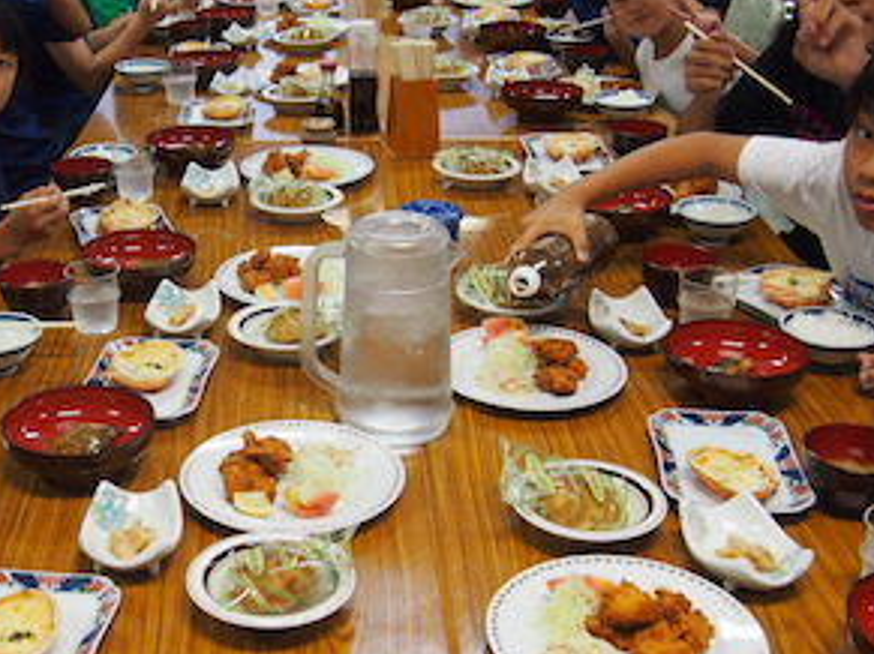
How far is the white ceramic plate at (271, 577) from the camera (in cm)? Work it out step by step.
Opposite edges: (185, 582), (357, 582)
Physical size ≈ 19.9 cm
Size in the image = 357 - 185 = 172 px
Focal length ≈ 1250 px
Depth = focal length * physical size / size in the image = 1250 * 19.9 / 172 = 144.6 cm
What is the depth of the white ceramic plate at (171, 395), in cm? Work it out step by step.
Opposite edges: (88, 375), (212, 375)
Physical size ≈ 19.9 cm
Size in the image = 212 - 88 = 124 px
Depth = focal length * physical size / size in the image = 1250 * 19.9 / 124 = 200.6 cm
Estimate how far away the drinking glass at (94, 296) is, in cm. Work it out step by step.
Opposite edges: (93, 260), (93, 335)
Physical size ≈ 13.0 cm
Size in the image = 335 - 260 = 75 px
Depth = focal length * physical size / size in the image = 1250 * 13.0 / 75 = 216.7 cm
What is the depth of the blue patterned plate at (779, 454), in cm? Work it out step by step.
Opposite edges: (654, 457), (802, 464)
Physical size ≈ 21.1 cm
Size in the image = sqrt((802 - 654)^2 + (464 - 457)^2) = 148 px
Depth = focal length * physical size / size in the image = 1250 * 21.1 / 148 = 178.2 cm
